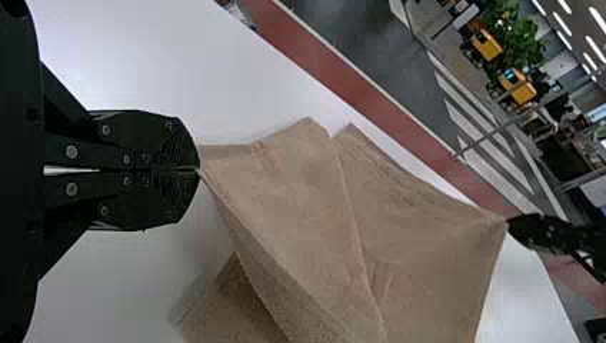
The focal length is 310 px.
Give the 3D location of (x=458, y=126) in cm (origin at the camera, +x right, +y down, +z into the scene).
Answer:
(218.8, -61.9, 435.5)

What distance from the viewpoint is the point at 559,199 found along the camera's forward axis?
19.307 feet

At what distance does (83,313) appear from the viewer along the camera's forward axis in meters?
0.201

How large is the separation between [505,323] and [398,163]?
337mm

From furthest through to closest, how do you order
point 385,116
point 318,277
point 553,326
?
point 385,116 > point 553,326 > point 318,277

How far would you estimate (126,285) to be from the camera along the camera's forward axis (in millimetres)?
224

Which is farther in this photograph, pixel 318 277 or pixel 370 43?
pixel 370 43

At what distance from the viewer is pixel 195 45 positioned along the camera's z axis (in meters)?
0.417

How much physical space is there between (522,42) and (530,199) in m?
5.949

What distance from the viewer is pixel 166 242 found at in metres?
0.258

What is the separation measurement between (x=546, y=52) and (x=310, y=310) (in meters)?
10.275

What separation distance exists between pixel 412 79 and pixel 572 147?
472.5 cm

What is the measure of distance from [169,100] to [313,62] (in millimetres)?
2442

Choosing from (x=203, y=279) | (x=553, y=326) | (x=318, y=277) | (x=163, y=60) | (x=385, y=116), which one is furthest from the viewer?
(x=385, y=116)

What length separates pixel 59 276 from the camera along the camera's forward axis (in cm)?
20.4

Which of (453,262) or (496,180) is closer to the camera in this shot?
(453,262)

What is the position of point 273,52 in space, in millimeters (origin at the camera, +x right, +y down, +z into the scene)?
(-51, -204, 535)

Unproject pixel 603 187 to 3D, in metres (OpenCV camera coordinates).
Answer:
(5.761, 0.340, 5.882)

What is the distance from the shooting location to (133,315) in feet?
0.713

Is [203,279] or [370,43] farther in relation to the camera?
[370,43]

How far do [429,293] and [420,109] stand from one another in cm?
370.8

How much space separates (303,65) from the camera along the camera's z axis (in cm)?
247.0

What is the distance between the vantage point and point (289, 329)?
0.940 feet
